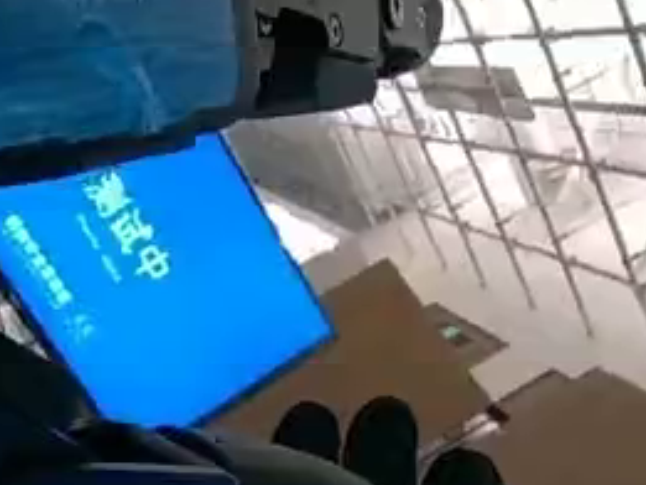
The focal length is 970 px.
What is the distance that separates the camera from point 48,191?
118.5cm

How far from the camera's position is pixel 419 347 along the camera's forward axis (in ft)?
12.41

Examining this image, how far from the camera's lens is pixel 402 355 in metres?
3.75

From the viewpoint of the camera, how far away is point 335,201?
18.881 ft

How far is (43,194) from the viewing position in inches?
46.62

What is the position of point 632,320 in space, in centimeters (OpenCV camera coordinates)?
(133.6, 34.2, 430.7)

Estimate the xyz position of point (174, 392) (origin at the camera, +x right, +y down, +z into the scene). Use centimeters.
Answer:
(-19.6, 19.7, 126.1)

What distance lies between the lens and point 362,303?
3.85 metres

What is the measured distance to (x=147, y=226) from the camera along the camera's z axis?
4.019 ft

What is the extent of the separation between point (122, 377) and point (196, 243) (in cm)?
19.9

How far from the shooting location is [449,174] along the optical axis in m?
5.34

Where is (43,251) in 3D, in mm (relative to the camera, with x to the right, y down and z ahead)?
(-351, 11, 1196)

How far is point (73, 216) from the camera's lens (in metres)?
1.20
